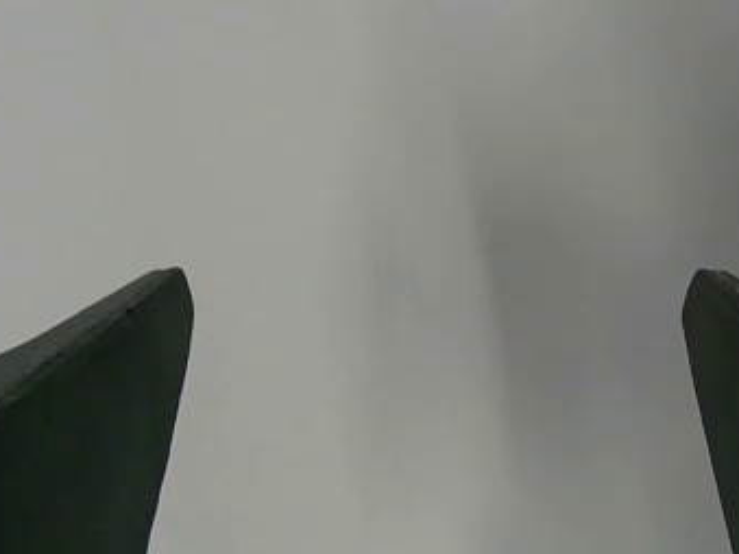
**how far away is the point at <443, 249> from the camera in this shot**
9.5 in.

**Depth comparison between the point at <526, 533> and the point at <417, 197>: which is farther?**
The point at <417, 197>.

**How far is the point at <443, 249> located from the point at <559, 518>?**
3.1 in.

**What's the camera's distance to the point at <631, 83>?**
8.4 in.

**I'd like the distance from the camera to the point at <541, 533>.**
8.3 in.

